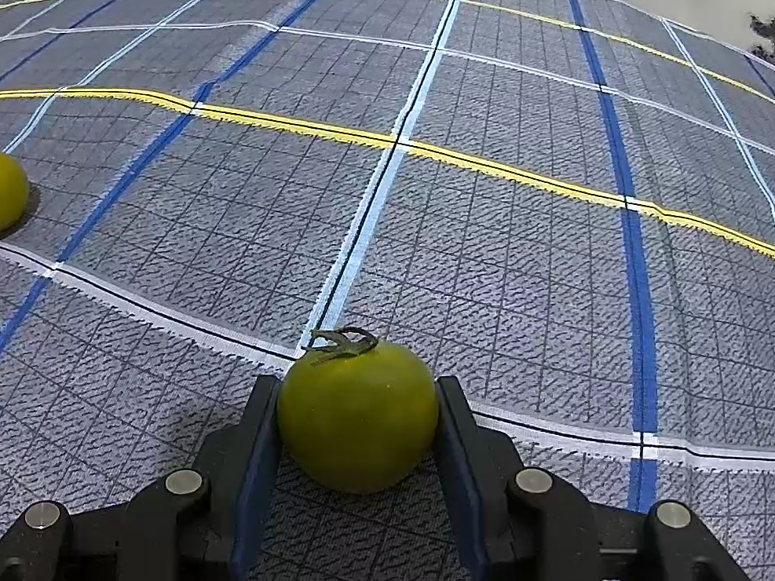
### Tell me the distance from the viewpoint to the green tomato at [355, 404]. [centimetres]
9.5 centimetres

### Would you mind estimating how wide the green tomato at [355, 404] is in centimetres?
3.5 centimetres

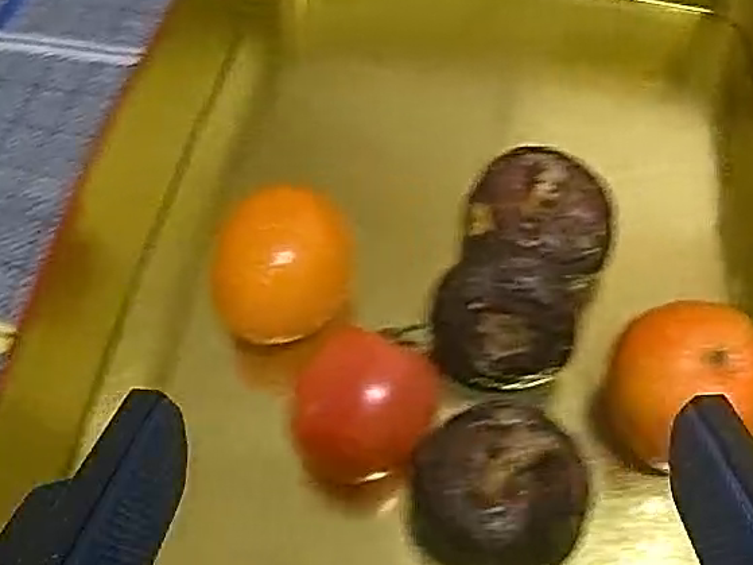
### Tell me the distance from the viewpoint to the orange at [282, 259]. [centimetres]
18.7 centimetres

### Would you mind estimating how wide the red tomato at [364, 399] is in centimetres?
2.9 centimetres

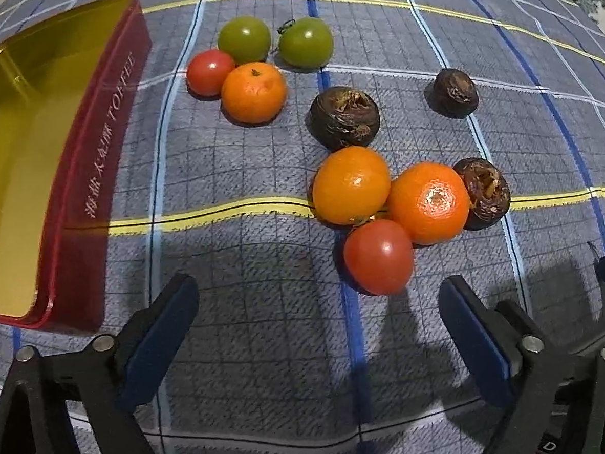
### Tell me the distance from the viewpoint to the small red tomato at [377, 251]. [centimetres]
12.3 centimetres

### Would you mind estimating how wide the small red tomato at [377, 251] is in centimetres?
3.0 centimetres

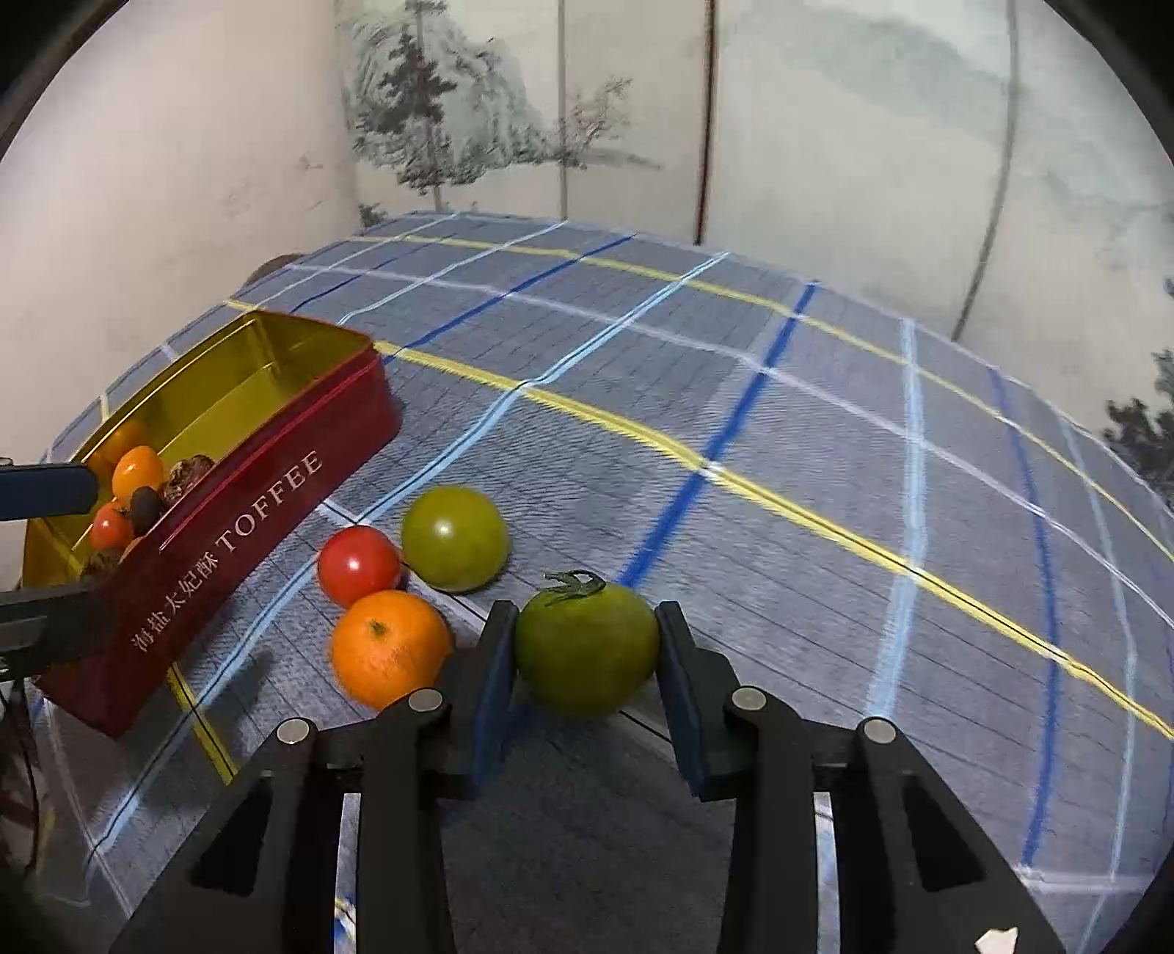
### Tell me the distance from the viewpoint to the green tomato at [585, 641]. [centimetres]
9.5 centimetres

